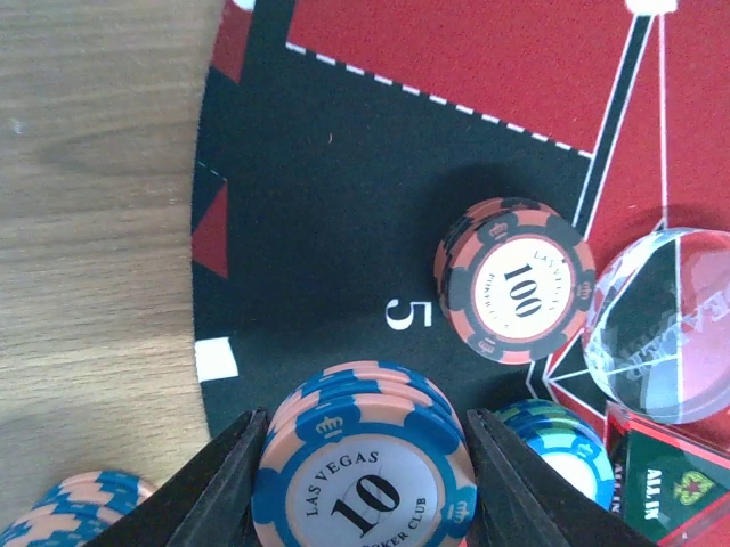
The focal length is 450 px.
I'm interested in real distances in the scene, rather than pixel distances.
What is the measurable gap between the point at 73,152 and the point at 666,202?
0.163 meters

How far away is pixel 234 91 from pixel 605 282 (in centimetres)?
11.4

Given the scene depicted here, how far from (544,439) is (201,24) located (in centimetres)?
13.8

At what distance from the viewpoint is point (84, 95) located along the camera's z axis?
0.347 ft

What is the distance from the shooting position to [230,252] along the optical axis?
0.116 meters

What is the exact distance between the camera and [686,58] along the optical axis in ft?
0.407

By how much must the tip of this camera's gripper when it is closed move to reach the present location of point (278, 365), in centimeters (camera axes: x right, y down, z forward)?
(-2.4, -1.0, 2.9)

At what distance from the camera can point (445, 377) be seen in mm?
132

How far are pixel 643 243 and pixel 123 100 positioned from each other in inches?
5.75

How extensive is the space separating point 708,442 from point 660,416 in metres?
0.034

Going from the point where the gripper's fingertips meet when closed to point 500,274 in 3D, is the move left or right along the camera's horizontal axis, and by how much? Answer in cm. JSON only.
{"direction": "right", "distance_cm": 3.3}

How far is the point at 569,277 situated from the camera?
0.372ft

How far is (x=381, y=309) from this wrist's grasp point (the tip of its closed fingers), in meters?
0.039

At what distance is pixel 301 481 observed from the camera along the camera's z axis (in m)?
0.077

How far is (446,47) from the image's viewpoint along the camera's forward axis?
0.114 meters

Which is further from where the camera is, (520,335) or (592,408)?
(592,408)

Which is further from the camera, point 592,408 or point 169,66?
point 592,408

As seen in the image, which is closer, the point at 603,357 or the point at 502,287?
the point at 502,287

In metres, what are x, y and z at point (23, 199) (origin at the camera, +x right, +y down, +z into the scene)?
(-0.083, -0.019, 0.108)

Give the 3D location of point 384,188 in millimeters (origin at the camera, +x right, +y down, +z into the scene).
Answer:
(6, -24, 119)

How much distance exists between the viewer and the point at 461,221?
0.389 ft

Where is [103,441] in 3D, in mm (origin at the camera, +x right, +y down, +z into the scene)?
(-72, 45, 123)

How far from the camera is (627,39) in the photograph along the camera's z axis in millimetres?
120

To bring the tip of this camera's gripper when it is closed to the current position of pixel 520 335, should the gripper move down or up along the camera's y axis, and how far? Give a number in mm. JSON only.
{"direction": "up", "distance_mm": 19}
